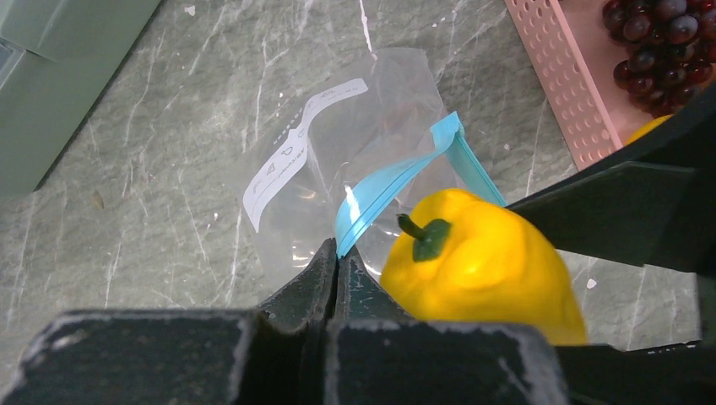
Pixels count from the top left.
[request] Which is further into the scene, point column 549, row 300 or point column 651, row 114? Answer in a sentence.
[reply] Measured from the camera, the farther of point column 549, row 300 and point column 651, row 114 is point column 651, row 114.
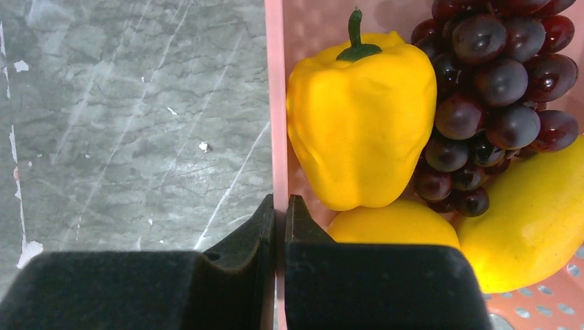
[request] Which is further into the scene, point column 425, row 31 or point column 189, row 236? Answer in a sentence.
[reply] Measured from the camera, the farther of point column 425, row 31 and point column 189, row 236 is point column 189, row 236.
